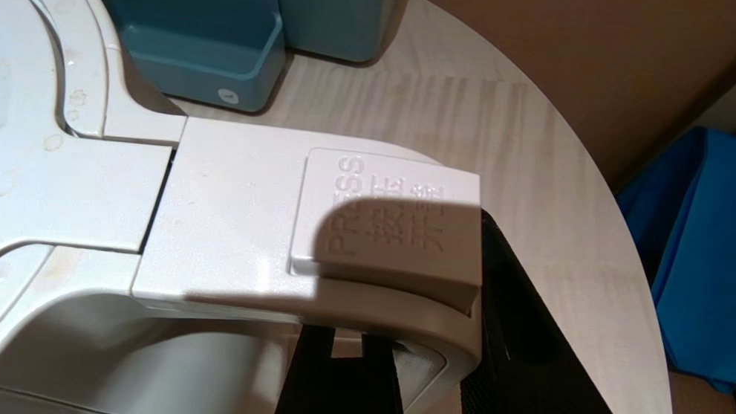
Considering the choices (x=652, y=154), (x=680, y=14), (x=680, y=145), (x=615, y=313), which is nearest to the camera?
(x=615, y=313)

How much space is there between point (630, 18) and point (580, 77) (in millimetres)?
83

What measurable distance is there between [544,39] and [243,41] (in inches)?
12.27

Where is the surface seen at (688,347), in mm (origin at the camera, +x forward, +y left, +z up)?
(467, -327, -143)

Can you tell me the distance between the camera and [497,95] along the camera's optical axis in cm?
31.4

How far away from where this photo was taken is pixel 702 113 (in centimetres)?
52.0

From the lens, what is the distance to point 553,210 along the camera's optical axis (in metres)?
0.270

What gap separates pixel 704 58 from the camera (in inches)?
18.80

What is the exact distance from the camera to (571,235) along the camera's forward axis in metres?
0.261

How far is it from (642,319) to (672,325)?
289 millimetres

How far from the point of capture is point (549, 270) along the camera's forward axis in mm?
251

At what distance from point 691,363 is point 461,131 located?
0.384m

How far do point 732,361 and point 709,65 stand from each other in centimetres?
30.7

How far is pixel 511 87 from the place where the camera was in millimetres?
318

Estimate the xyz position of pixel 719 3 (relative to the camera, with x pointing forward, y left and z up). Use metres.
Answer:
(0.423, -0.315, 0.182)

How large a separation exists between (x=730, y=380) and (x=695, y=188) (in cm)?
20.6

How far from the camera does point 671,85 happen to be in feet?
1.698

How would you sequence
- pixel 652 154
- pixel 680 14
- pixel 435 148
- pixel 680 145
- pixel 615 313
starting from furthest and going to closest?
pixel 652 154
pixel 680 145
pixel 680 14
pixel 435 148
pixel 615 313

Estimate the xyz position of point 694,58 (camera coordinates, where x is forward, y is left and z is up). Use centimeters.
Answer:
(47.9, -33.2, 15.1)

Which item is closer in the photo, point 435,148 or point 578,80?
point 435,148

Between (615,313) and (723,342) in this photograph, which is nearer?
(615,313)

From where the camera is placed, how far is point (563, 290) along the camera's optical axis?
0.804 feet

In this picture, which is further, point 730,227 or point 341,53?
point 730,227
